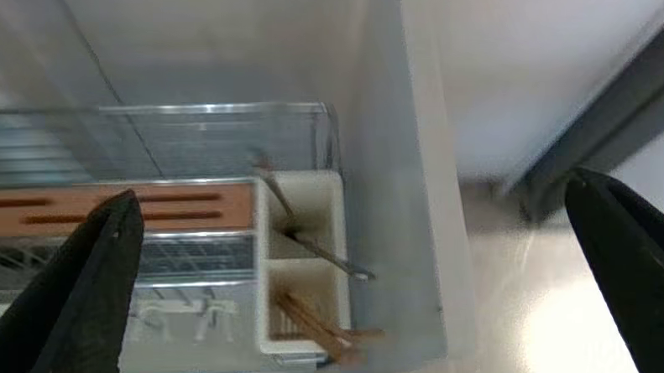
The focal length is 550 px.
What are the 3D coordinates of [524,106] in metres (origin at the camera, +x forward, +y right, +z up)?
(0.793, 0.268, 0.113)

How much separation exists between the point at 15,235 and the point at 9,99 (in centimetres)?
18.7

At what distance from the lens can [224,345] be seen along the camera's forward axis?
2.741 ft

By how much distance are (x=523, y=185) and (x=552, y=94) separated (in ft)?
1.20

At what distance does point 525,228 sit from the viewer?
110.7 cm

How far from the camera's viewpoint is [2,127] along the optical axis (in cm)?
60.6

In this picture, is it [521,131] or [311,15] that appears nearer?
[311,15]

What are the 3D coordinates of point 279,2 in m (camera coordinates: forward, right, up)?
(0.572, -0.055, 0.186)

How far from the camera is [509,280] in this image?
1072 mm

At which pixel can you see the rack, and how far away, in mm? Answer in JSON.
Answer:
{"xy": [54, 204], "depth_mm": 505}

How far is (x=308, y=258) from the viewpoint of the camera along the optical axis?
1.624 feet

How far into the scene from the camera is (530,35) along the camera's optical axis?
65.3 centimetres

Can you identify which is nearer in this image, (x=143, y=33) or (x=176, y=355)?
(x=143, y=33)

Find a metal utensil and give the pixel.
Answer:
[315,242]

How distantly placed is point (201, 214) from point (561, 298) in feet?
2.66

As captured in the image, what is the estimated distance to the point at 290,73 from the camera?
0.68m

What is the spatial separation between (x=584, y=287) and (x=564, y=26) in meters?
0.61

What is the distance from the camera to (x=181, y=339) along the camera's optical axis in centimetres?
83.5
